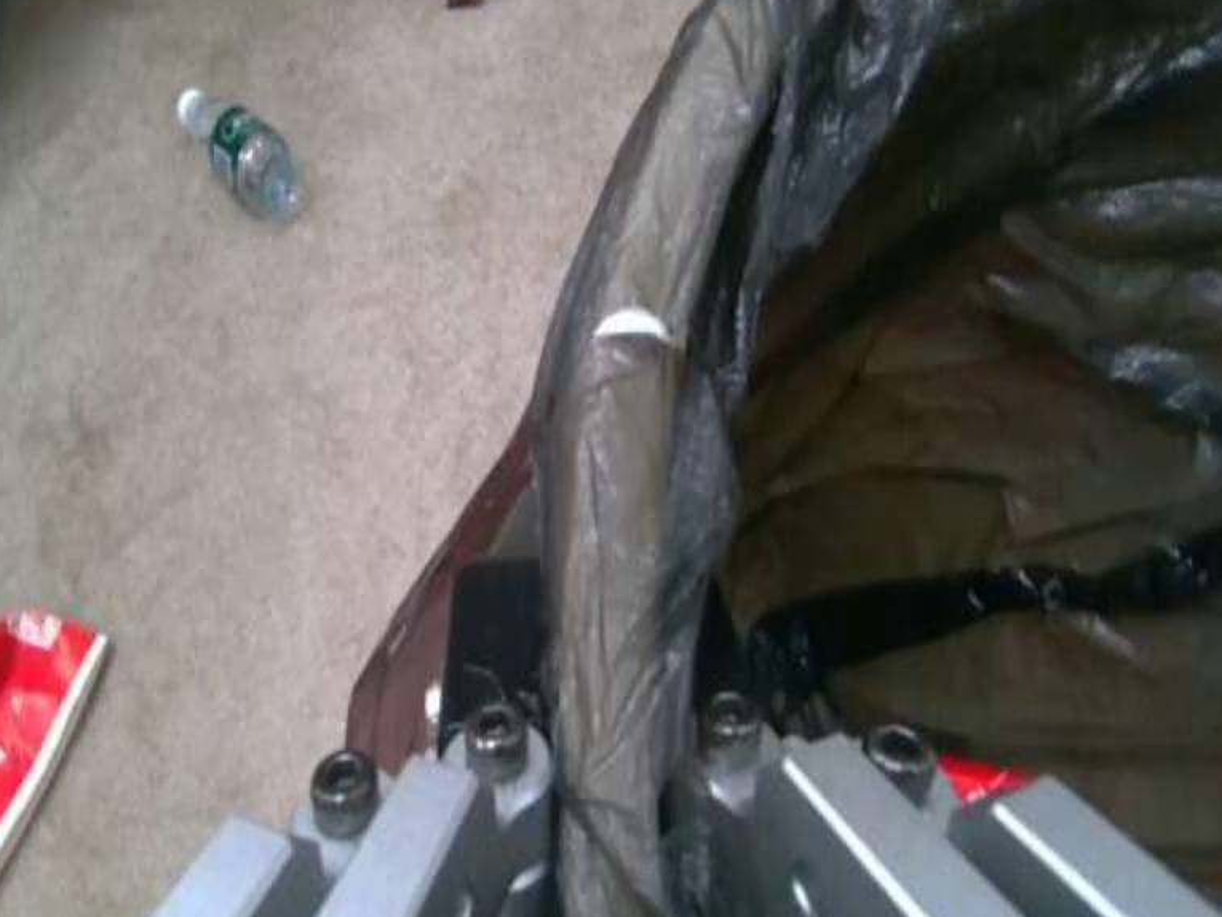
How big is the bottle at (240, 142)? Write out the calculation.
Actual size ≈ 15.3 cm
Endpoints: (205, 93), (293, 217)
Apparent size = sqrt((293 - 205)^2 + (217 - 93)^2) = 152 px
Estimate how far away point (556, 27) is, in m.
0.852
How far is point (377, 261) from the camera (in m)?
0.706
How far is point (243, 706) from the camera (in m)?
0.527
